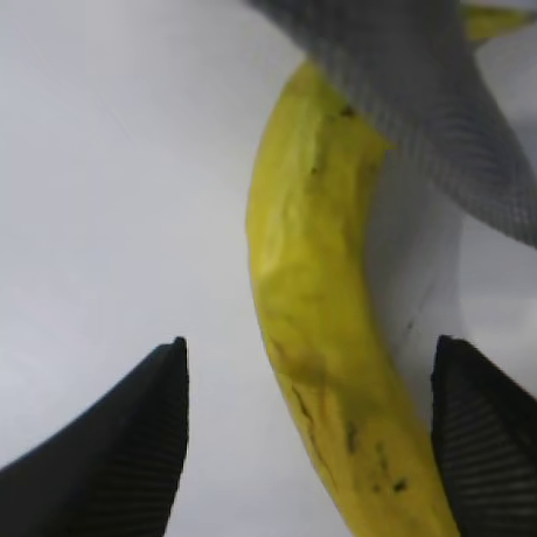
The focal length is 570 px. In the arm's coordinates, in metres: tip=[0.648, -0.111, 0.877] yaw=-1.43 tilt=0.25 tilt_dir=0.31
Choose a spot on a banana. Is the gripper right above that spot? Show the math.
Banana: pixel (322, 374)
Spot straight below the gripper: (309, 345)
Offset right in the picture: about 0.003 m
Offset up in the picture: about -0.007 m
Picture right, in the arm's axes = (cos(yaw), sin(yaw)) = (cos(-1.43), sin(-1.43)) = (0.140, -0.990)
Picture up, in the arm's axes = (-sin(yaw), cos(yaw)) = (0.990, 0.140)
Move = offset right * picture right + offset up * picture up = 0.003 * (0.140, -0.990) + (-0.007) * (0.990, 0.140) = (-0.007, -0.004) m
Target = tip + move = (0.648, -0.111) + (-0.007, -0.004) = (0.641, -0.115) m
Length of the move = sqrt((-0.007)^2 + (-0.004)^2) = 0.008 m
Lined up (within 0.02 m)? 0.008 < 0.02, so yes
